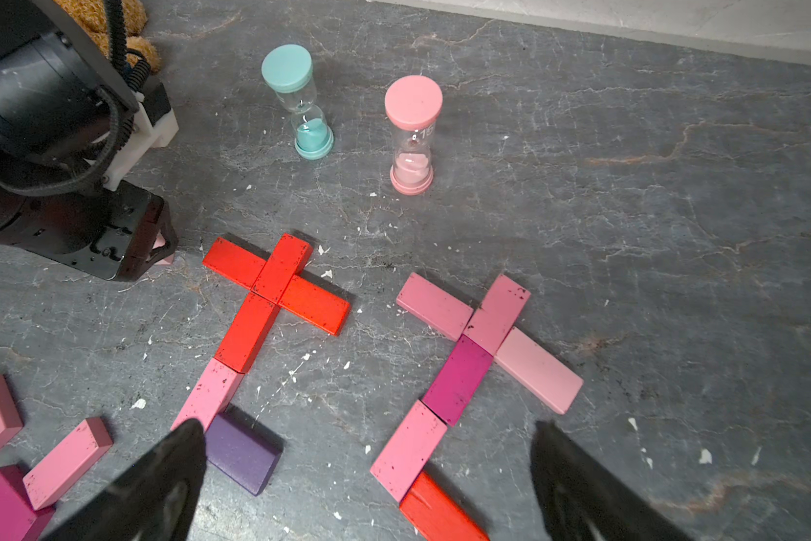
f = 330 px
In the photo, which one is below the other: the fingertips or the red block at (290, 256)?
The fingertips appear below the red block at (290, 256) in the photo.
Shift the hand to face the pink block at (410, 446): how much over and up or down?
Adjust 27 millimeters right and 146 millimeters down.
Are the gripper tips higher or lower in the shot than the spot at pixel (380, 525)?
In the shot, the gripper tips appear higher than the spot at pixel (380, 525).
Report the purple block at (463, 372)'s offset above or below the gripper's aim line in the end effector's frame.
You'd move 110 millimeters down.
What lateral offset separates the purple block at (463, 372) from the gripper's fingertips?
70 millimeters right, more or less.
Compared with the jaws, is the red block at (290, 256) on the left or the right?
The answer is left.
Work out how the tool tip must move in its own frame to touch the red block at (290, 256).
It's 79 millimeters left, 56 millimeters down and 209 millimeters forward.
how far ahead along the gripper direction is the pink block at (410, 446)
The pink block at (410, 446) is 96 millimeters ahead.
